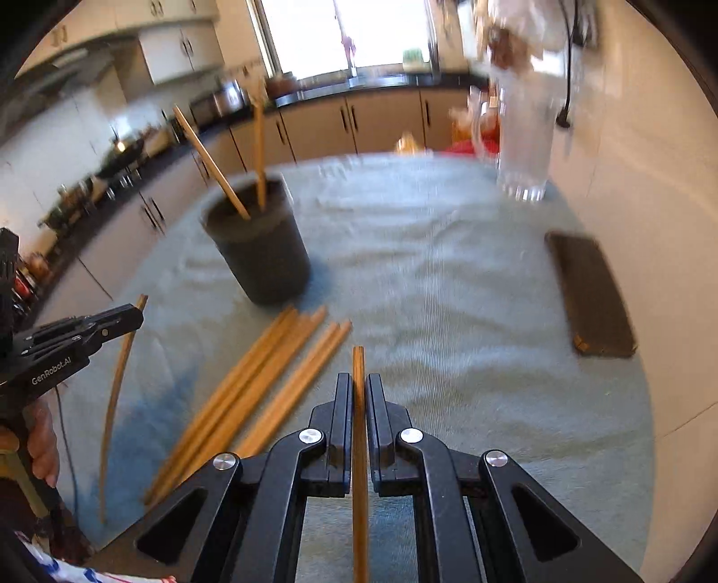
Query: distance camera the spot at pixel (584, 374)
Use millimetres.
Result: Roughly 160 millimetres.
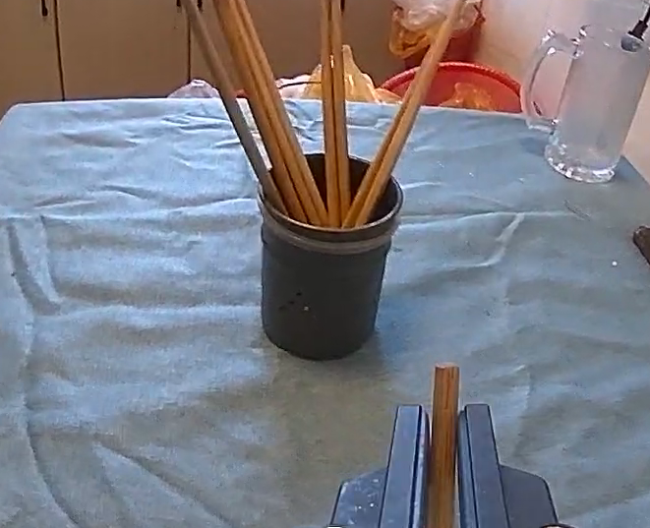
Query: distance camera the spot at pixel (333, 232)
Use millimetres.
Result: Roughly 310 millimetres.
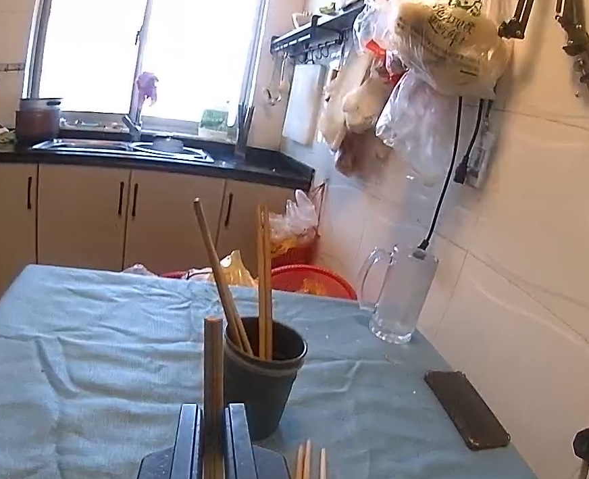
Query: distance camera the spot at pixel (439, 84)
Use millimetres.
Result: Roughly 763 millimetres.
